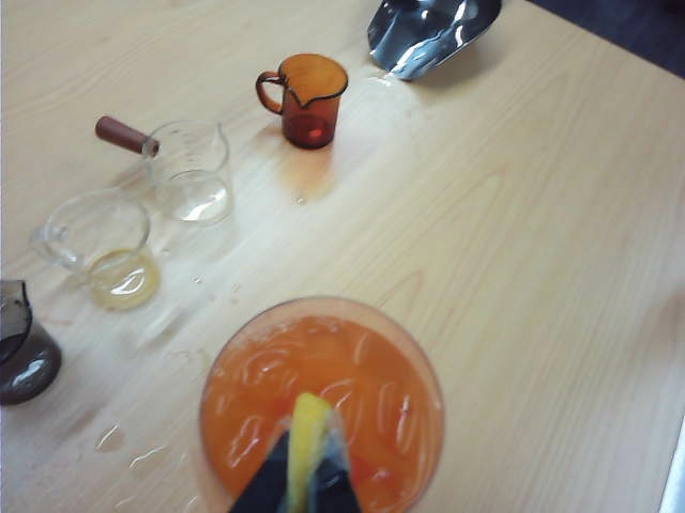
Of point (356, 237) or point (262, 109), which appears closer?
point (356, 237)

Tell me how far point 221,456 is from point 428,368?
23.1cm

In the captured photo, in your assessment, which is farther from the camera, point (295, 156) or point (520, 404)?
point (295, 156)

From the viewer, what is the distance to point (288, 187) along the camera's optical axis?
41.9 cm

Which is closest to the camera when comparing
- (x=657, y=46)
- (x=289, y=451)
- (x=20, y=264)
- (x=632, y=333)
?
(x=289, y=451)

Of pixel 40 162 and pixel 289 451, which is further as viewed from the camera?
pixel 40 162

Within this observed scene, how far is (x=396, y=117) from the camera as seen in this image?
0.488 meters

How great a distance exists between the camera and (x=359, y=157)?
0.451m

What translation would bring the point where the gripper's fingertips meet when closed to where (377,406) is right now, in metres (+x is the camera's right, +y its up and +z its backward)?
(0.017, -0.009, -0.057)

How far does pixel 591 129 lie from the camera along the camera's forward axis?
524mm

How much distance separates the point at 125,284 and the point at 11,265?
0.262 feet

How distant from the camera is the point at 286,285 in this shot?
0.368 m

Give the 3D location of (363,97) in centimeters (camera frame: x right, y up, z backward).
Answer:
(1.2, 16.4, -49.7)

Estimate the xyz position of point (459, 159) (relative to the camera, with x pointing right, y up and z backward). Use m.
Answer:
(0.104, 0.095, -0.469)

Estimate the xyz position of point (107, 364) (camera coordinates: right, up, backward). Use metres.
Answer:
(-0.159, -0.070, -0.318)

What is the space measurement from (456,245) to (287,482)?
347 millimetres

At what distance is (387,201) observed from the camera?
0.428 metres

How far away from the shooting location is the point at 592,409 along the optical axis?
352 millimetres

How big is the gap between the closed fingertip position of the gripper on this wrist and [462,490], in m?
0.254

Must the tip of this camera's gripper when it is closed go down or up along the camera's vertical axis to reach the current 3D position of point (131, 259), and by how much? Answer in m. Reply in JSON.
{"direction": "up", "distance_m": 0.037}

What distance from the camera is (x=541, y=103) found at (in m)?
0.535

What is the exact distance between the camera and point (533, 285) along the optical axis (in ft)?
1.321

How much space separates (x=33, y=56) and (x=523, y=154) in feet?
1.573

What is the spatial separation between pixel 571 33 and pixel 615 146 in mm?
200

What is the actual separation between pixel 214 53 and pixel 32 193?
0.739ft

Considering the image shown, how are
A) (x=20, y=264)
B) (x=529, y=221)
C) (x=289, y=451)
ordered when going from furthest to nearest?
(x=529, y=221) > (x=20, y=264) > (x=289, y=451)

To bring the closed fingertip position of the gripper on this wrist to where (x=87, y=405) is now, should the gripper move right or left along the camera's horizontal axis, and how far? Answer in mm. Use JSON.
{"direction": "left", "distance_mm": 155}
